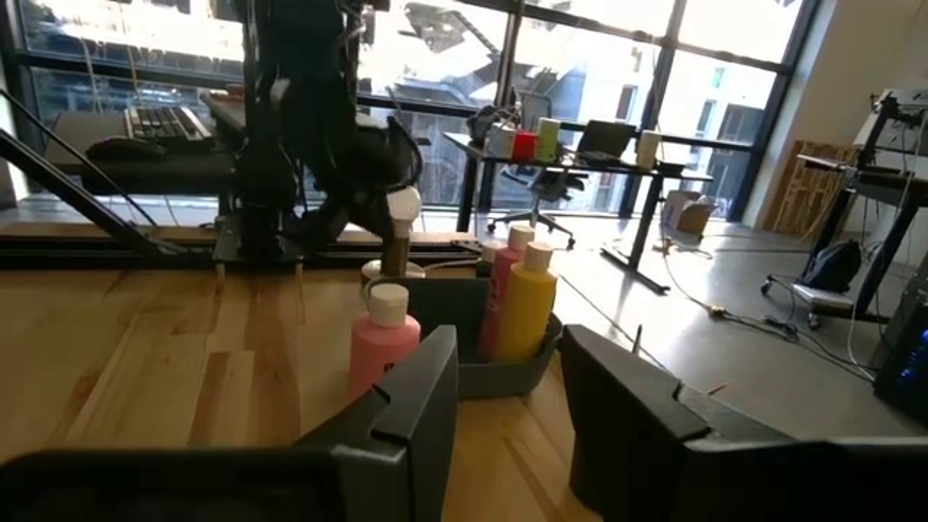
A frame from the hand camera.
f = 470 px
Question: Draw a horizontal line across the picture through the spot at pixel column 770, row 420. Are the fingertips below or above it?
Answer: above

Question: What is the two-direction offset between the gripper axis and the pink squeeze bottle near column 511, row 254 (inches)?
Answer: right by 1.2 in, then down by 4.6 in

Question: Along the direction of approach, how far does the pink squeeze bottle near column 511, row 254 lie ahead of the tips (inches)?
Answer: 15.1 in

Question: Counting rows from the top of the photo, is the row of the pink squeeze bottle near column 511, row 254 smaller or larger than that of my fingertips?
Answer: smaller

